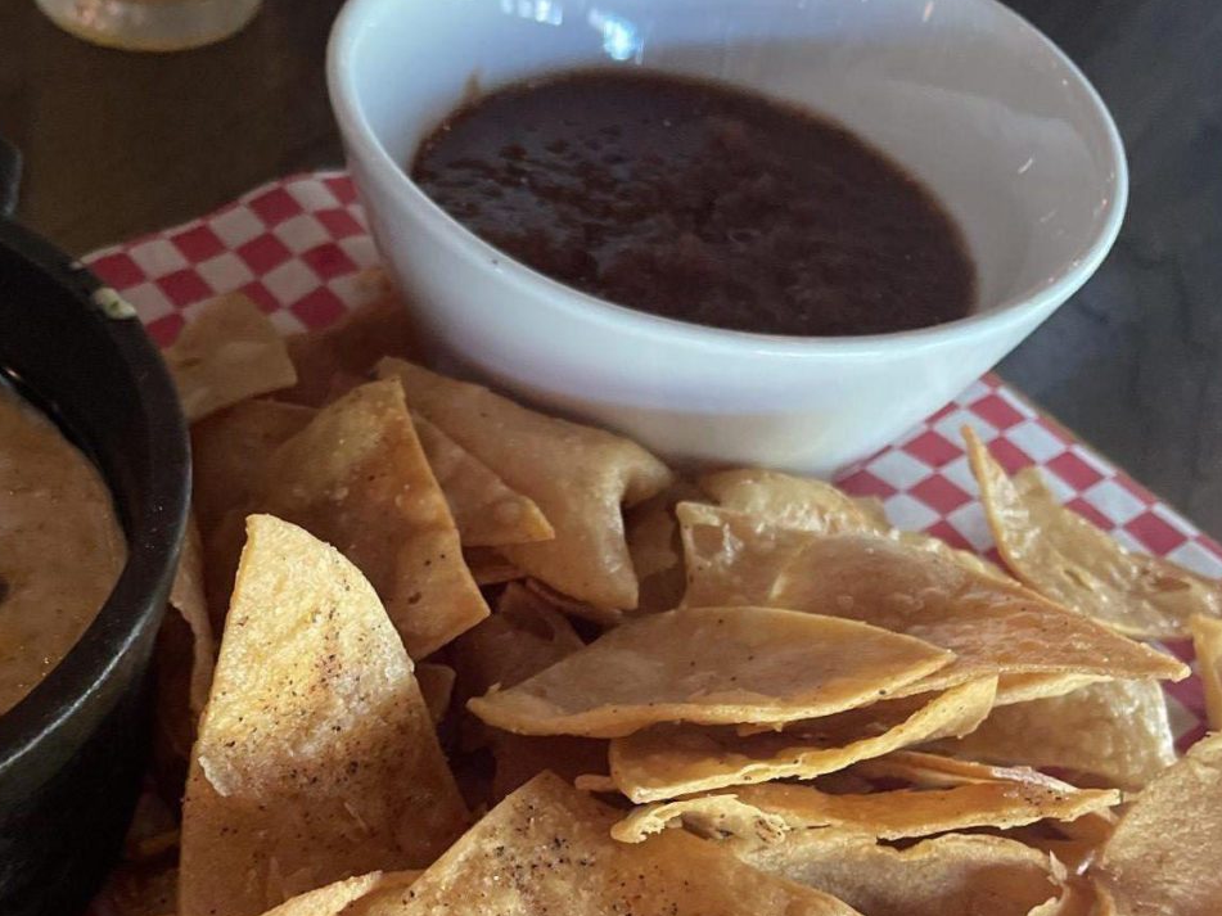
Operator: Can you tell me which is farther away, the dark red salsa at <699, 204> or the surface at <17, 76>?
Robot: The surface at <17, 76>.
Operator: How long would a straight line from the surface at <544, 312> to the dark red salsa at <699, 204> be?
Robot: Around 4.7 cm.
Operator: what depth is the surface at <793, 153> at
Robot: Around 36.9 cm.
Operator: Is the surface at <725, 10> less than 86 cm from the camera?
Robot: Yes.
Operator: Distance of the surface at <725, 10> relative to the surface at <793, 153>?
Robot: Around 3.3 cm.
